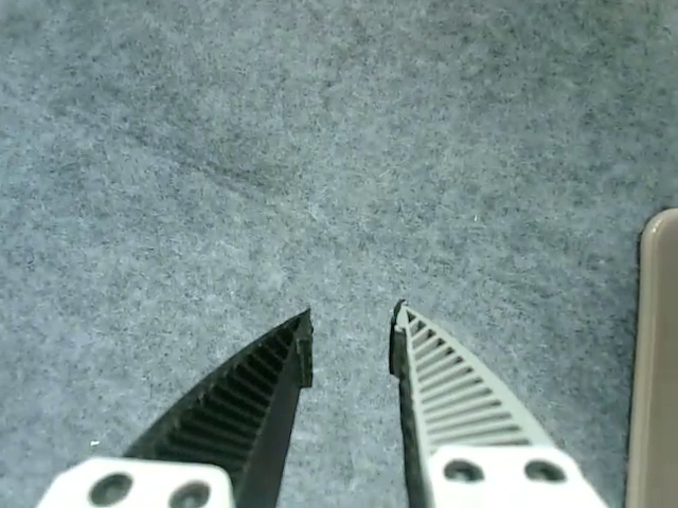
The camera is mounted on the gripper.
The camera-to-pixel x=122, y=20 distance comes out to 21.1 centimetres.
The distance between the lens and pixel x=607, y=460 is 19.8 centimetres.
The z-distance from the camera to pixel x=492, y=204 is 20.8 centimetres.
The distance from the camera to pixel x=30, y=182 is 20.2 centimetres.
